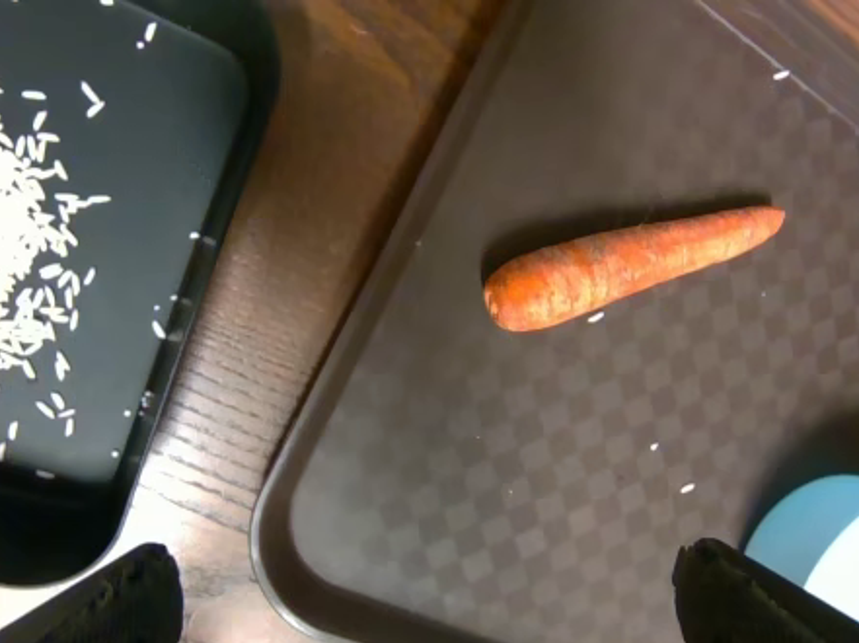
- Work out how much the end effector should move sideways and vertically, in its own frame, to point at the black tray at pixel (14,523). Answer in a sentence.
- The sideways and vertical offset from the gripper's axis to the black tray at pixel (14,523) is 0.138 meters to the left and 0.073 meters down.
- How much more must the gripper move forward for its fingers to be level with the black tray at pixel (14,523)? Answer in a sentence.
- To be level with the black tray at pixel (14,523), the gripper must still advance 0.094 meters.
